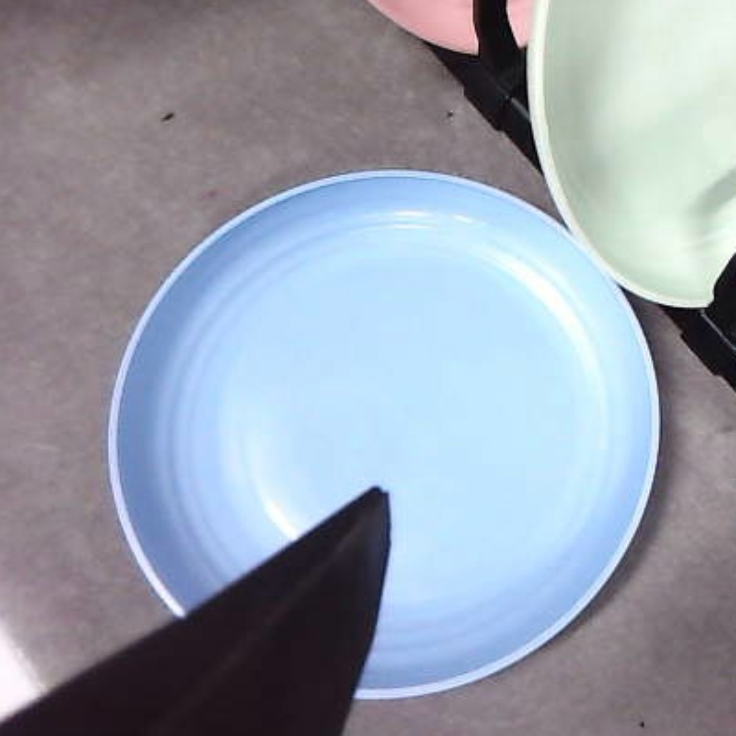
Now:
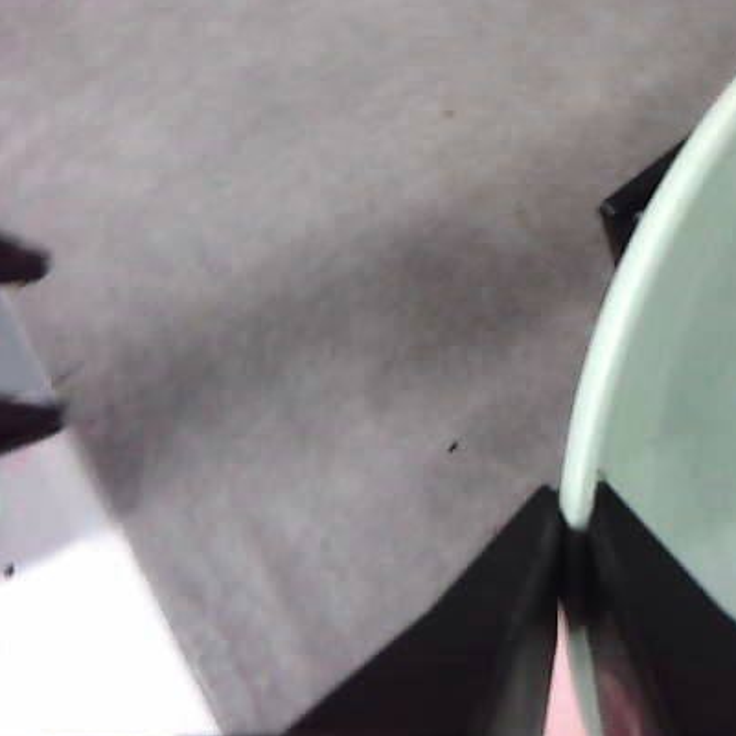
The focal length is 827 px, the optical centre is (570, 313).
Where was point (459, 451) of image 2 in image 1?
[179, 120]
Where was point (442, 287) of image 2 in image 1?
out of view
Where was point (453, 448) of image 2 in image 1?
[172, 119]
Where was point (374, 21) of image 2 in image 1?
out of view
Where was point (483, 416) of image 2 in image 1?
[208, 90]
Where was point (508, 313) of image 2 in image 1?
[242, 1]
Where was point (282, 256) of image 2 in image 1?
out of view
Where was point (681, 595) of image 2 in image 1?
on the gripper
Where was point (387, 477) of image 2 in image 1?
[92, 140]
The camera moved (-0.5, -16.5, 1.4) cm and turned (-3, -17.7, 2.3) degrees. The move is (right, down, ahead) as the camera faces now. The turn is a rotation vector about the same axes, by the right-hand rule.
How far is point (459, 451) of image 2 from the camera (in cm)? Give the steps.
Same point in image 1: (179, 120)
Lens distortion: small
Corrected for the turn = (179, 120) rotated by (3, 17.7, -2.3) degrees = (449, 103)
Parallax in y = 103 - 451 = -348 px
Pixels from centre = 103 - 313 = -210 px
Depth = (focal length * move down - pixels from centre * move ahead) / parallax = (827 * (-16.5) - (-210) * 1.4) / (-348) = (-13645.5 - (-294)) / (-348) = -13351.5 / (-348) = 38.4 cm
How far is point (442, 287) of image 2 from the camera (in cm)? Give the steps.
Same point in image 1: out of view, so can't triangulate
Depth by eye: about 40.9 cm
